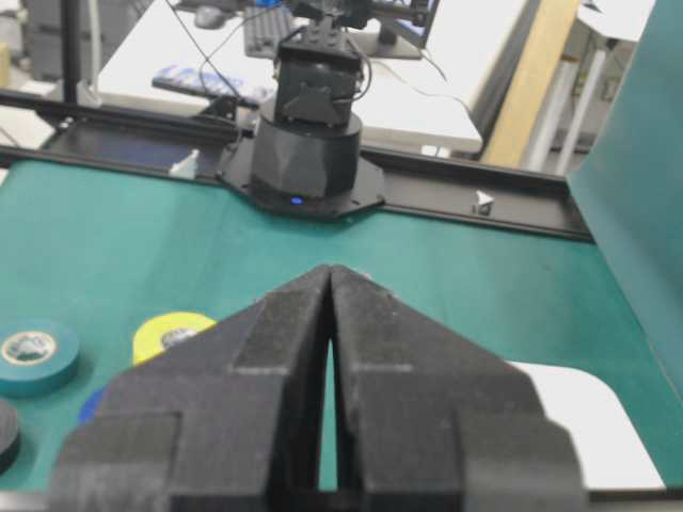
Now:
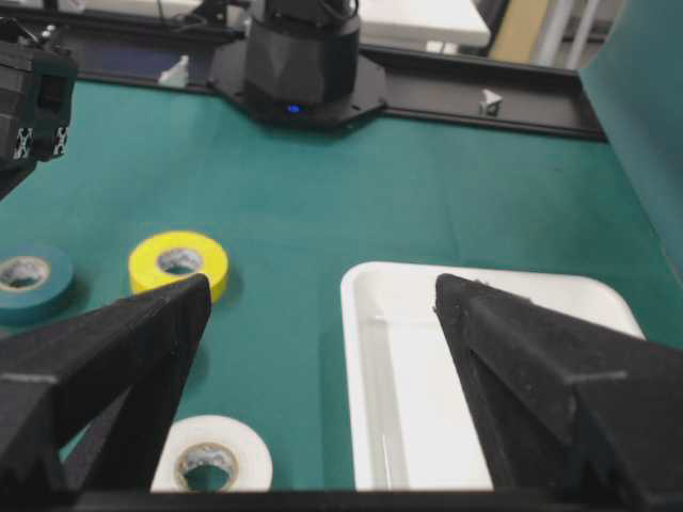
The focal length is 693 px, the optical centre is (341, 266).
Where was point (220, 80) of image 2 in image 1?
[228, 173]
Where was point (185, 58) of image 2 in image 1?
[195, 152]
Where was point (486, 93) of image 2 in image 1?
[478, 194]
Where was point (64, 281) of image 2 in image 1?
[70, 356]
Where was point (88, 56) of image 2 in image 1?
[102, 146]
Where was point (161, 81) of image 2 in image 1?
[172, 172]
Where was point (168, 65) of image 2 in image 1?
[179, 158]
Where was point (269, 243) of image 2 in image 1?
hidden
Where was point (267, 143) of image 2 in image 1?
[270, 233]
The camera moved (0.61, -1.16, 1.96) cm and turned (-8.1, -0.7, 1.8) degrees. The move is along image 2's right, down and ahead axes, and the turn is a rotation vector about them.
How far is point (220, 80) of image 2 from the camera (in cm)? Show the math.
Same point in image 1: (228, 173)
Lens distortion: small
Corrected for the turn = (228, 173) rotated by (8.1, 0.7, -1.8) degrees = (229, 75)
Shift in x = 229 − 220 = 9 px, too small to triangulate
Depth ≈ 76.1 cm
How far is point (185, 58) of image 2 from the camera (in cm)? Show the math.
Same point in image 1: (195, 152)
Lens distortion: small
Corrected for the turn = (195, 152) rotated by (8.1, 0.7, -1.8) degrees = (194, 53)
Shift in x = 194 − 185 = 9 px, too small to triangulate
Depth ≈ 80.2 cm
